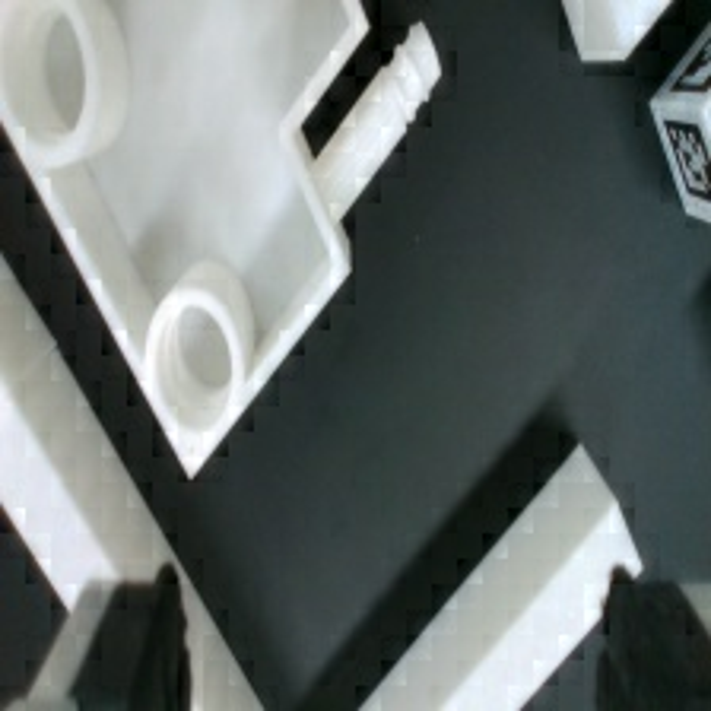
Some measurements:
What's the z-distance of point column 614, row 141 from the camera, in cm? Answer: Its depth is about 19.0 centimetres.
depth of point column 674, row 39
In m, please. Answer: It's roughly 0.185 metres from the lens.
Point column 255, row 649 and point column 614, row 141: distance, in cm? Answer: Roughly 18.7 centimetres in a straight line.
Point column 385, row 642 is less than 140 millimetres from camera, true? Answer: no
